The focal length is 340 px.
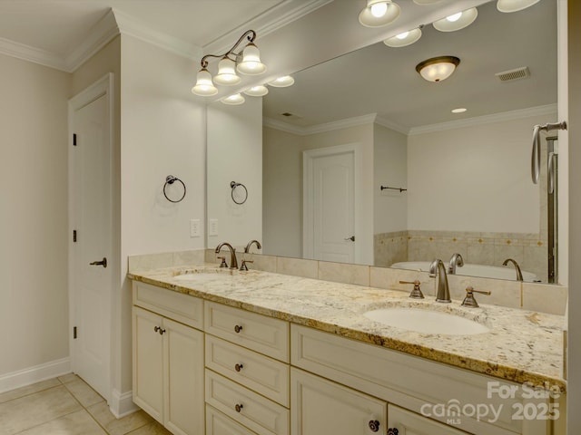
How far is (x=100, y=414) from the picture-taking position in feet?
7.09

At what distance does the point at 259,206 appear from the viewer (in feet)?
7.72

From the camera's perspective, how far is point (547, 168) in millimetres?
1279

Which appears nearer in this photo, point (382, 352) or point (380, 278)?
point (382, 352)

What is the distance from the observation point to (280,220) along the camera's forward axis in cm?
222

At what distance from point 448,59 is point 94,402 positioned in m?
2.92

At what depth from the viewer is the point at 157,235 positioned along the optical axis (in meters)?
2.30

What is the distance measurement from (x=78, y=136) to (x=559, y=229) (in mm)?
3079

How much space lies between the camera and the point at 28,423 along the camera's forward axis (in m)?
2.06

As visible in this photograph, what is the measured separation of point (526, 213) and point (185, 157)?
2.07m

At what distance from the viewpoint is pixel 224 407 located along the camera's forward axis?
152 centimetres

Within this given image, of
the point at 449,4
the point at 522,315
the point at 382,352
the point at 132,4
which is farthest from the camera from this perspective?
the point at 132,4

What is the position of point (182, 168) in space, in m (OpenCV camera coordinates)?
(-0.77, -0.36, 2.44)

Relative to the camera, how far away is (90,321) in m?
2.53

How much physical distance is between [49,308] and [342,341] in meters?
2.58

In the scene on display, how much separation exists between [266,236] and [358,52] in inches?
48.1

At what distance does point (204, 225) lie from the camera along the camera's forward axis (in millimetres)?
2574

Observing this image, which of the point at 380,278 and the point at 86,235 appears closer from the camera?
the point at 380,278

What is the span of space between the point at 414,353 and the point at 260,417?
754 millimetres

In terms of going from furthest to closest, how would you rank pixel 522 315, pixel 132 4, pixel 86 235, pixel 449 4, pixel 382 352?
pixel 86 235 > pixel 132 4 > pixel 449 4 > pixel 522 315 > pixel 382 352

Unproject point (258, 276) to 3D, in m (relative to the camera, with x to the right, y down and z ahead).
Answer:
(-0.19, 0.36, 2.04)

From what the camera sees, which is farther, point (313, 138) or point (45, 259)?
point (45, 259)

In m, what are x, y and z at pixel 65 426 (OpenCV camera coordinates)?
(-1.35, 1.25, 2.04)
